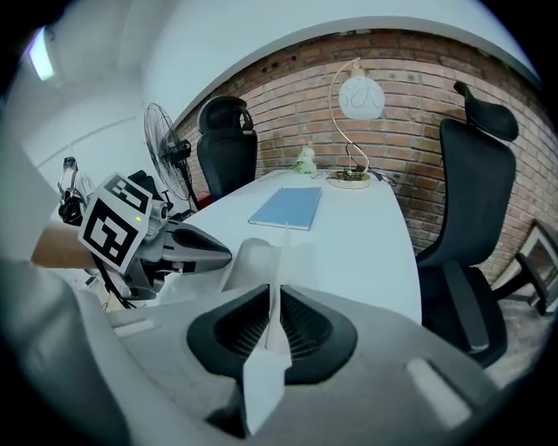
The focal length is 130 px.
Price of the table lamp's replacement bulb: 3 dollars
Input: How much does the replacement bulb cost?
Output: The replacement bulb costs 3 dollars.
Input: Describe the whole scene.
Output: A wide-angle view shows a white table with a flat blue item and a lamp on it, with black office chairs on either side. A brick wall stands behind the table and a fan is on the left. Another gripper with black-and-white square markers reaches in from the left.
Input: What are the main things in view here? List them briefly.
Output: White table, two black chairs, fan, lamp, flat blue item, grippers, brick wall.
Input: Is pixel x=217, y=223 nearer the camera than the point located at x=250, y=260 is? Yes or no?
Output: no
